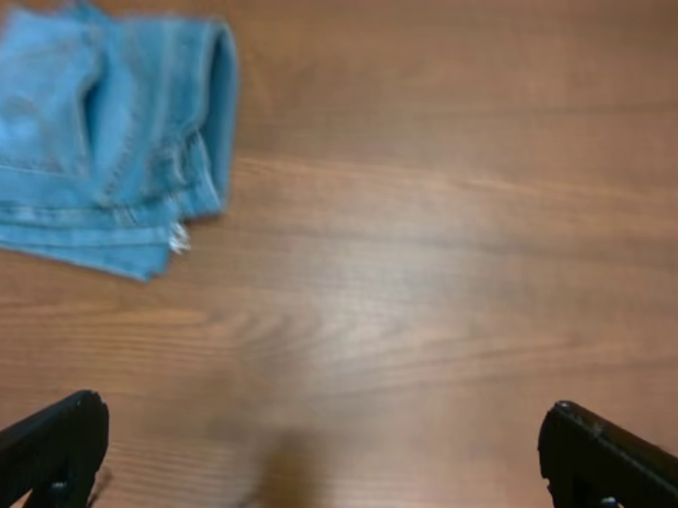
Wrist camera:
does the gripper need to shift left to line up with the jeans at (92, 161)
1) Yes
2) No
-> 1
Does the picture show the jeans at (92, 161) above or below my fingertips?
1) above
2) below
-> 1
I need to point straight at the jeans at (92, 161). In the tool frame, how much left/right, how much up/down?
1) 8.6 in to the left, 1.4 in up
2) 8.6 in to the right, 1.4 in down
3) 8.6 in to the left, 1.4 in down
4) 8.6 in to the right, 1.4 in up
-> 3
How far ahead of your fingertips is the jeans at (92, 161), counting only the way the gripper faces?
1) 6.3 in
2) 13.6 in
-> 2
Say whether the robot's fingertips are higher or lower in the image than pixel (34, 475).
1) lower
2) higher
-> 2
